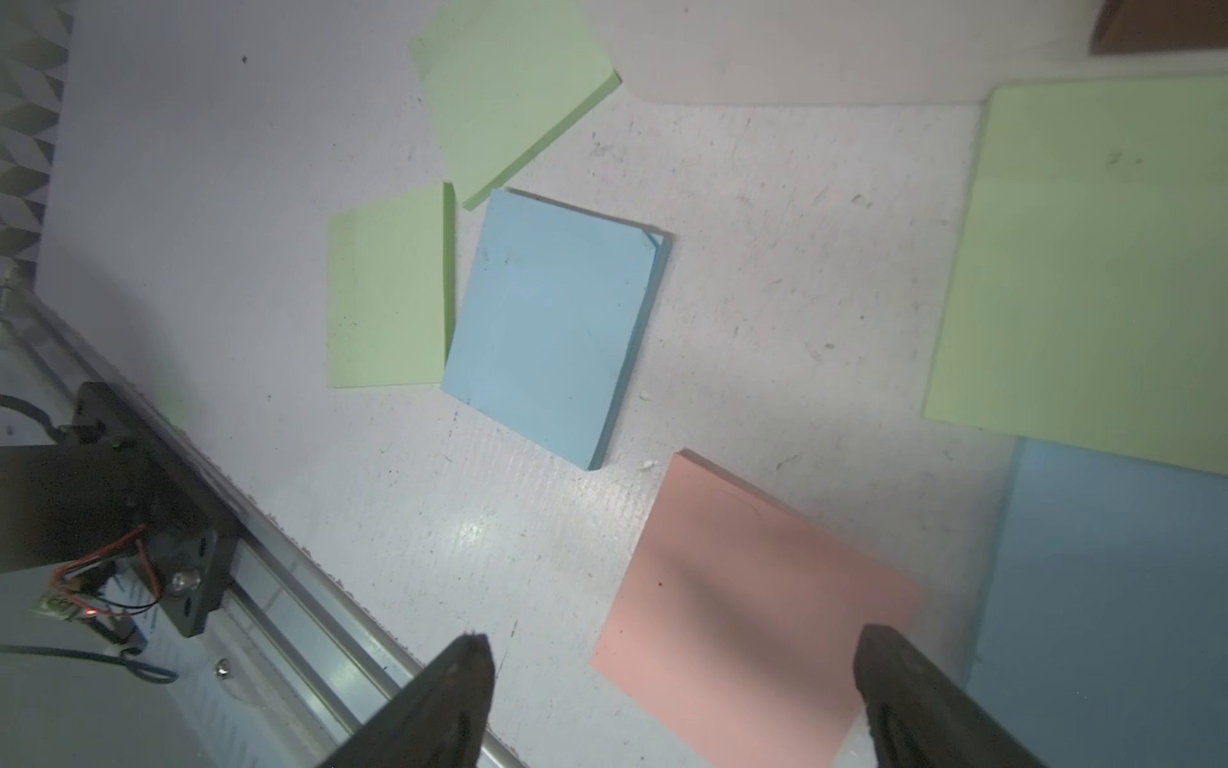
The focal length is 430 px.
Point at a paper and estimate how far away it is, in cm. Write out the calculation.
Pixel: (1085, 321)
Edges: (1076, 84), (1076, 445)
Apparent span = 445 − 84 = 361 px
Real span ≈ 7.8 cm
Depth = focal length × real span / apparent span = 430 × 7.8 / 361 = 9.3 cm
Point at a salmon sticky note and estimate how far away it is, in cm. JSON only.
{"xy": [748, 598], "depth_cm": 12.7}
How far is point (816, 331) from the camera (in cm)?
12.3
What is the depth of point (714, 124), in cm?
13.4
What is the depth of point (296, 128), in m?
0.223
